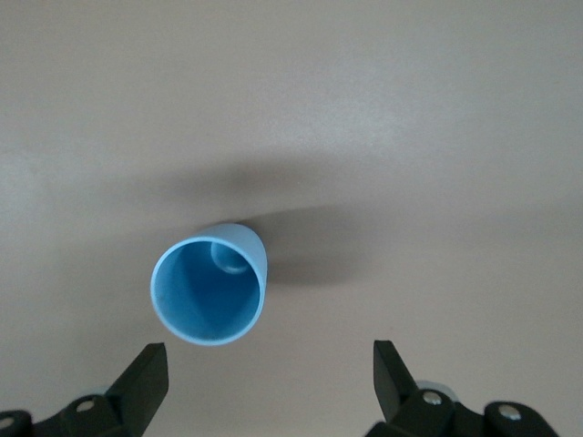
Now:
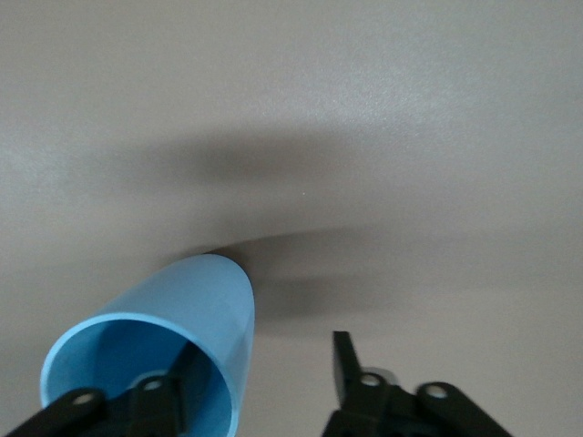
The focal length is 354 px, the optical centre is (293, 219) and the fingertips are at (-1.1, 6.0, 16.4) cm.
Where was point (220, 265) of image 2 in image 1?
[244, 229]
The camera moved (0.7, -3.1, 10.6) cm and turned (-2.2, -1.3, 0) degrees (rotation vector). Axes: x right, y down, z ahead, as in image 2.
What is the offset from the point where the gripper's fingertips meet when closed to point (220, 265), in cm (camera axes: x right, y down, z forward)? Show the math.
In image 1: (244, 229)
Lens distortion: small
Corrected for the turn = (244, 229) rotated by (2.2, 1.3, 0) degrees = (252, 215)
Shift in y = 215 - 265 = -50 px
Pixels from centre = 215 - 219 = -4 px
Depth = (focal length * move down - pixels from centre * move ahead) / shift = (354 * (-3.1) - (-4) * 10.6) / (-50) = (-1097.4 - (-42.4)) / (-50) = -1055 / (-50) = 21.1 cm
Right of the camera = (x - centre x) * depth / focal length = (220 - 293) * 21.1 / 354 = -4.4 cm
Down from the camera = (y - centre y) * depth / focal length = (265 - 219) * 21.1 / 354 = 2.7 cm
From the fingertips = (right, down, depth) - fingertips = (-4.4, 2.7, 21.1) - (-1.1, 6.0, 16.4) = (-3.3, -3.3, 4.7) cm
Between the fingers? no
